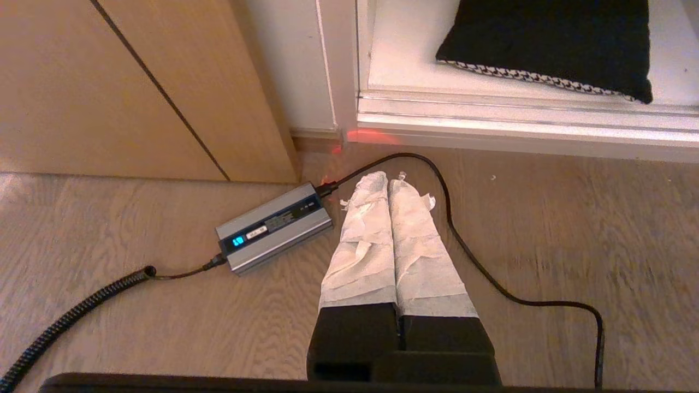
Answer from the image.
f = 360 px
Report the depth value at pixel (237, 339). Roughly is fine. 71 cm, roughly.
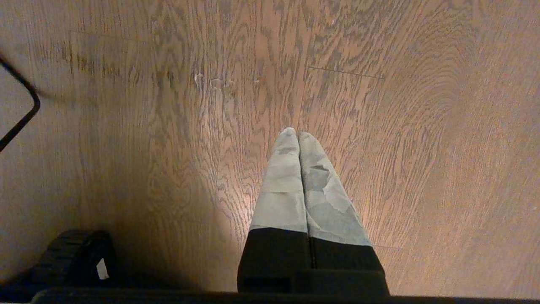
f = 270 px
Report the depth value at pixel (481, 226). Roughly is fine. 58 cm, roughly.
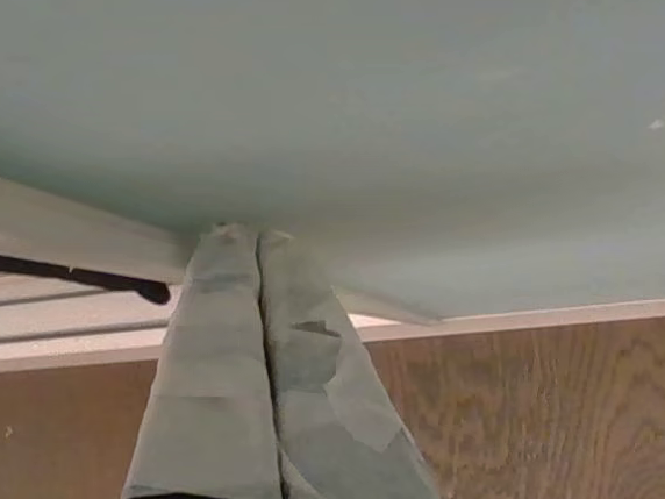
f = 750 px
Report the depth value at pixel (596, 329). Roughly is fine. 76 cm, roughly.
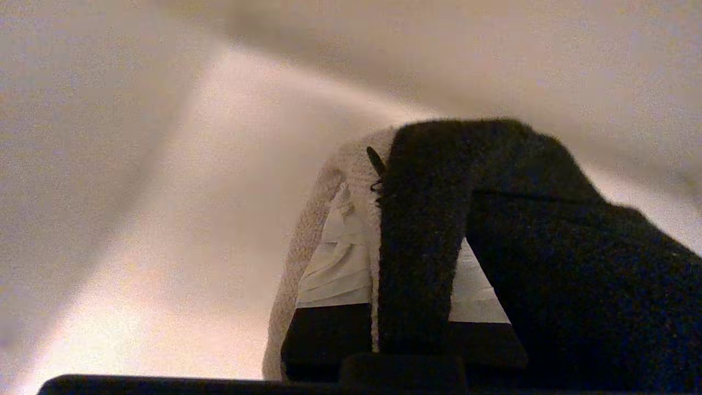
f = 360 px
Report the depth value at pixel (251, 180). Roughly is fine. 41 cm, roughly.
